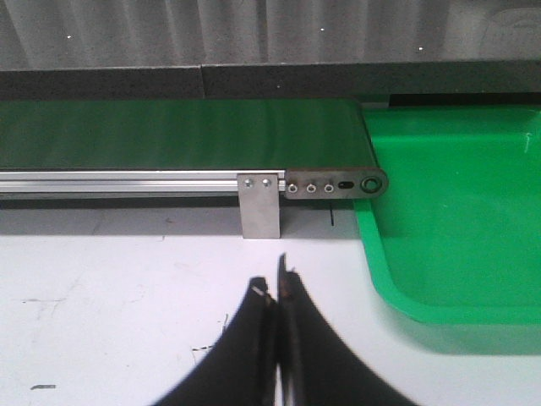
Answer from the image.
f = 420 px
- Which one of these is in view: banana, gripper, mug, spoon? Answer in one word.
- Gripper
- Should the hand be moved left or right to match up with the green bin at 456,212?
- right
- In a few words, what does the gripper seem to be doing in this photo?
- Hovering over an empty work surface
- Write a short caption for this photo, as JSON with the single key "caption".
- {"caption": "A dark gripper above a scuffed white surface, with a green bin on the right and a metal rail behind"}
- Robot, how far forward along the approach axis is the green bin at 456,212 from your fingertips, in centimeters?
- 25.9 cm
